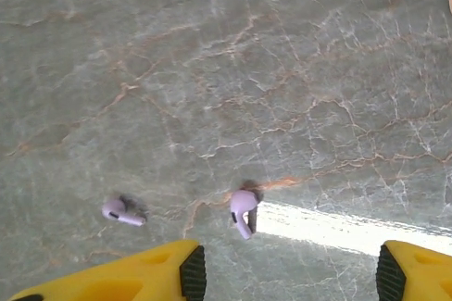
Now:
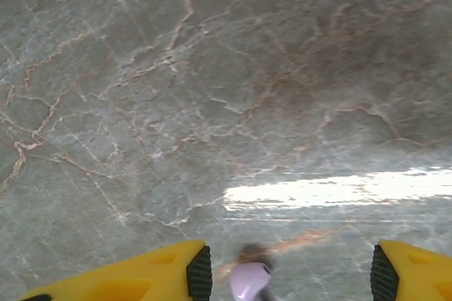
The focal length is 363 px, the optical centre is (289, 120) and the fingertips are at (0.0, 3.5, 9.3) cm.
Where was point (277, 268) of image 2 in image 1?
[263, 201]
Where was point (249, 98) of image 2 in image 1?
[272, 82]
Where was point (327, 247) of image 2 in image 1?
[297, 191]
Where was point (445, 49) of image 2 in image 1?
[387, 75]
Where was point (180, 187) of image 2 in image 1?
[215, 132]
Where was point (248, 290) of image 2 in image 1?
[241, 206]
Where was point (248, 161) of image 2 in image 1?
[262, 122]
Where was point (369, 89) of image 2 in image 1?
[341, 90]
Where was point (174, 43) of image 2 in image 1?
[237, 42]
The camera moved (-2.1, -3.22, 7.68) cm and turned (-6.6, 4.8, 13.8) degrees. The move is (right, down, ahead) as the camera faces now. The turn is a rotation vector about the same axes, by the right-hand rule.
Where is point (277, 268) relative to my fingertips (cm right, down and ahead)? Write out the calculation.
Same point in image 1: (263, 201)
Lens distortion: small
With the camera's turn undone = (263, 201) rotated by (6.6, -4.8, -13.8) degrees = (248, 166)
Shift in y = 166 - 268 = -102 px
Pixels from centre = 166 - 120 = 46 px
Depth = (focal length · move down - pixels from centre · move ahead) / shift = (363 · (-3.22) - 46 · 7.68) / (-102) = (-1168.86 - 353.28) / (-102) = -1522.14 / (-102) = 14.9 cm
Right of the camera = (x - centre x) · depth / focal length = (277 - 289) · 14.9 / 363 = -0.5 cm
Down from the camera = (y - centre y) · depth / focal length = (268 - 120) · 14.9 / 363 = 6.1 cm
Offset = (right, down, depth) - fingertips = (-0.5, 6.1, 14.9) - (0.0, 3.5, 9.3) = (-0.5, 2.6, 5.6) cm
Between the fingers? no
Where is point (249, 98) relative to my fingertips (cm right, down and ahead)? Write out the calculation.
Same point in image 1: (272, 82)
Lens distortion: small
With the camera's turn undone = (272, 82) rotated by (6.6, -4.8, -13.8) degrees = (227, 48)
Shift in y = 48 - 98 = -50 px
Pixels from centre = 48 - 120 = -72 px
Depth = (focal length · move down - pixels from centre · move ahead) / shift = (363 · (-3.22) - (-72) · 7.68) / (-50) = (-1168.86 - (-552.96)) / (-50) = -615.9 / (-50) = 12.3 cm
Right of the camera = (x - centre x) · depth / focal length = (249 - 289) · 12.3 / 363 = -1.4 cm
Down from the camera = (y - centre y) · depth / focal length = (98 - 120) · 12.3 / 363 = -0.7 cm
Offset = (right, down, depth) - fingertips = (-1.4, -0.7, 12.3) - (0.0, 3.5, 9.3) = (-1.4, -4.2, 3.0) cm
Between the fingers? no
